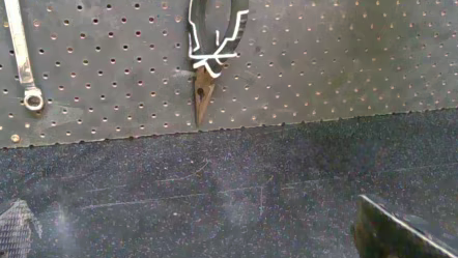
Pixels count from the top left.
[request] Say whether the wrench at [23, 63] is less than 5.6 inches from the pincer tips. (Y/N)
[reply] N
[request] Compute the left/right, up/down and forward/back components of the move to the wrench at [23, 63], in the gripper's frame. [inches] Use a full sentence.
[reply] It's 6.3 inches to the left, 1.5 inches down and 8.1 inches forward in the gripper's frame.
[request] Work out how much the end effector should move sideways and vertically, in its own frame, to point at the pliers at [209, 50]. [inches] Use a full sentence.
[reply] Move the gripper 0.4 inches to the right and 1.5 inches down.
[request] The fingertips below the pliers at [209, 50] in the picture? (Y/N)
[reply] Y.
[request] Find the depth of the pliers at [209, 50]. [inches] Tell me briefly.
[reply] It's roughly 13.4 inches from the lens.
